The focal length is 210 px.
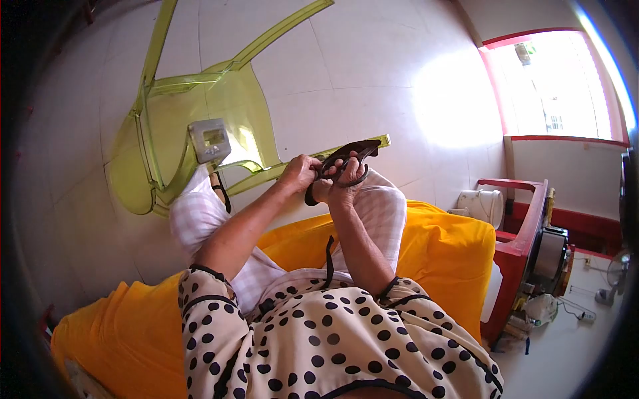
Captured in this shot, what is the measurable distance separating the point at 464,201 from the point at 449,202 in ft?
0.428

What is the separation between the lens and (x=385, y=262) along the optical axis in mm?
368

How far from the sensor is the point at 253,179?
0.747 meters

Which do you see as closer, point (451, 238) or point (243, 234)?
point (243, 234)

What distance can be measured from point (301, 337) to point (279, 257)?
0.347 m

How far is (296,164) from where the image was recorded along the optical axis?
399mm

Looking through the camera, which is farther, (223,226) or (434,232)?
(434,232)

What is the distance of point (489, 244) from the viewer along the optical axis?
18.37 inches

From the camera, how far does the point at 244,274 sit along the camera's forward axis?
14.02 inches

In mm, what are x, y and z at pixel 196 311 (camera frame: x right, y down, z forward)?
(-162, 139, 191)

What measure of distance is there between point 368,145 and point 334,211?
0.201 m

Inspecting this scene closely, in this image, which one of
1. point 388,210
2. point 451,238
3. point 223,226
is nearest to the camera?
point 223,226

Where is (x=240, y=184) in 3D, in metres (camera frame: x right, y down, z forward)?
(-0.328, -0.065, 0.746)

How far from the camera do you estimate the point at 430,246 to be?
55.2 cm

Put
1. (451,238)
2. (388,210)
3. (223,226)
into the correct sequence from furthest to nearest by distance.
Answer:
(451,238) > (388,210) > (223,226)

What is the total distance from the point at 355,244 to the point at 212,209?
0.274 metres

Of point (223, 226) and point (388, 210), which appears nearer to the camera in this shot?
point (223, 226)

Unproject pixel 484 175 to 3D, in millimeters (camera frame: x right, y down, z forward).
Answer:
(1704, -279, 1686)

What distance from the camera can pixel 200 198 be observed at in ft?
1.033

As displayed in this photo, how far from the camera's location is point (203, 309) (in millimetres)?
196

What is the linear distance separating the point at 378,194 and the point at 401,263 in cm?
22.7

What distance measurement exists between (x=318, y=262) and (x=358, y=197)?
0.650 feet

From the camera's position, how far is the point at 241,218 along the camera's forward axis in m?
0.313
